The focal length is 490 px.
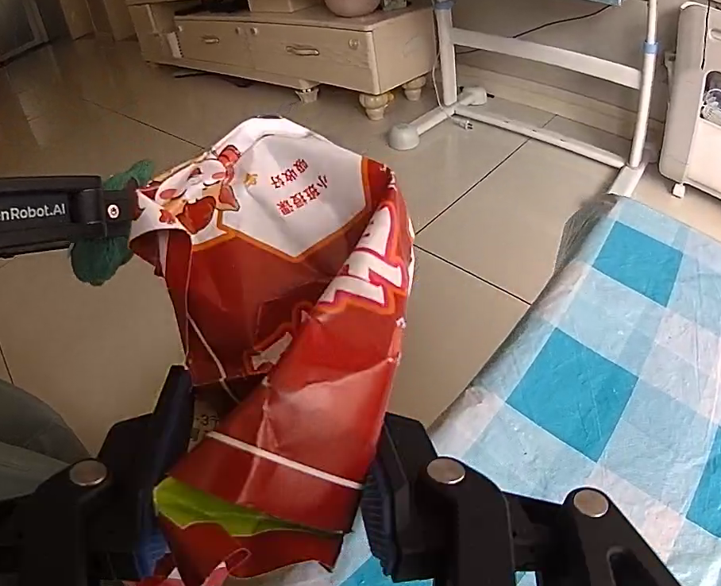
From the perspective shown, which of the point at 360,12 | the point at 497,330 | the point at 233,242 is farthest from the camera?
the point at 360,12

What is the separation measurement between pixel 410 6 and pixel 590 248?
1.31 meters

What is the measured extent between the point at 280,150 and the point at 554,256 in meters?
0.91

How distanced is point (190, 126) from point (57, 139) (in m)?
0.70

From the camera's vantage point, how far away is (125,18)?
3.03m

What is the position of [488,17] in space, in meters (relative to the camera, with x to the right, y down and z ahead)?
(0.428, -0.817, 1.288)

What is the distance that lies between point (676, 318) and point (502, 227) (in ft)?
2.55

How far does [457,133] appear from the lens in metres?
1.31

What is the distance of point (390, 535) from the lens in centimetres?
7.2

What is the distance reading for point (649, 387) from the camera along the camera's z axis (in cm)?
22.0

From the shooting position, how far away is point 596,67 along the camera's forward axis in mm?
986

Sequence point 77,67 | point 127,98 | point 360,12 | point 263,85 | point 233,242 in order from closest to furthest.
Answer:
point 233,242, point 360,12, point 263,85, point 127,98, point 77,67

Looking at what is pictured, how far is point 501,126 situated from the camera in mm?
1317

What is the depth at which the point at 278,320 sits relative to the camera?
4.41 inches

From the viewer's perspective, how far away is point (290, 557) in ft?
0.29

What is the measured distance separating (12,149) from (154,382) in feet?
5.67

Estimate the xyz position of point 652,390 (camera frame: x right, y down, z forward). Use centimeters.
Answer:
(15.4, 5.1, 21.8)

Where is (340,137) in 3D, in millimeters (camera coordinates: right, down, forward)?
(-50, -443, 1353)

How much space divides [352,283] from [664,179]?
1282 millimetres

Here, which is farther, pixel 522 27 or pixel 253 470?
pixel 522 27

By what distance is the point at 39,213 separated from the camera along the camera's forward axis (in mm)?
111

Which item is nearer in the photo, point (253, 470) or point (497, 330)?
point (253, 470)

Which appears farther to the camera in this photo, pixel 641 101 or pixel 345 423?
pixel 641 101
